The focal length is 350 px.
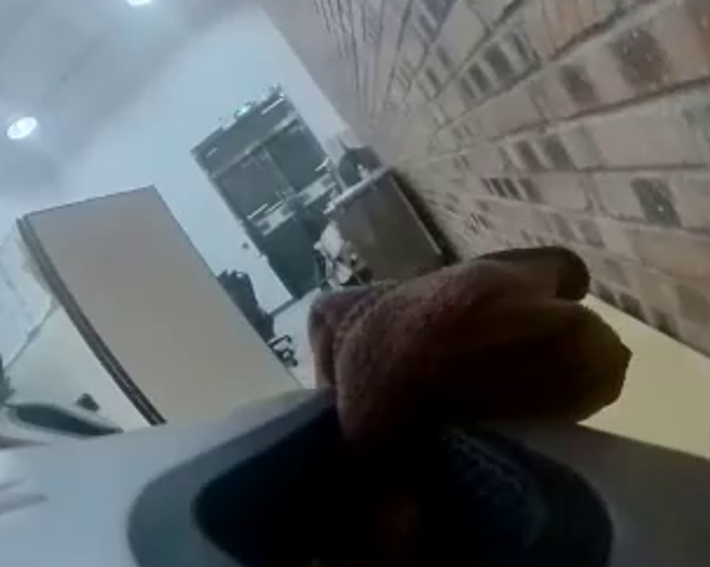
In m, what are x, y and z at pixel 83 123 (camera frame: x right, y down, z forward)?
(-4.588, -2.447, 4.713)

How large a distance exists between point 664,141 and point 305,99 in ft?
18.057

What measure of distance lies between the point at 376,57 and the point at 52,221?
158.9 cm

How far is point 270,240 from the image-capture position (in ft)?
18.346

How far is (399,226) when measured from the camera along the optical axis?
197.8 cm

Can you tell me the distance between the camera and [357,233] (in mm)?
1993

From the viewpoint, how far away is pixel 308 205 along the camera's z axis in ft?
17.762

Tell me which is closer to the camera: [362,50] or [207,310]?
[362,50]

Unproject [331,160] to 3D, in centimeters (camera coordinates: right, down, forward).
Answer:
(-37.3, -186.3, 515.8)

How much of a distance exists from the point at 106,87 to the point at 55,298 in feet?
17.434

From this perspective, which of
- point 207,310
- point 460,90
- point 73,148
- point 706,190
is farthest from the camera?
point 73,148

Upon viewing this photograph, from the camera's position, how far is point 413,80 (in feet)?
2.145

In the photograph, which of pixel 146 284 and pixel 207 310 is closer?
pixel 146 284

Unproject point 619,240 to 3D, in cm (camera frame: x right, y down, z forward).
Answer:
(30.2, -3.9, 34.3)

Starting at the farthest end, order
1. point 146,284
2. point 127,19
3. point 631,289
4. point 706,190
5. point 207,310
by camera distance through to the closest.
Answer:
1. point 127,19
2. point 207,310
3. point 146,284
4. point 631,289
5. point 706,190

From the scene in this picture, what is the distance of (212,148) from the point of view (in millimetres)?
5151

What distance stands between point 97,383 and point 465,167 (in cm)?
170.4

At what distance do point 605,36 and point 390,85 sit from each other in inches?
31.06

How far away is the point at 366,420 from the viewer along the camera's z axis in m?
0.091

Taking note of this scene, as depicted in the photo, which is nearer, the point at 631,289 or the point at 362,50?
the point at 631,289

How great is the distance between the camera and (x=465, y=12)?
0.311m

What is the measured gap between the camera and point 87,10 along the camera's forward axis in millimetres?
3510

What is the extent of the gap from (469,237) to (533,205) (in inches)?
31.38
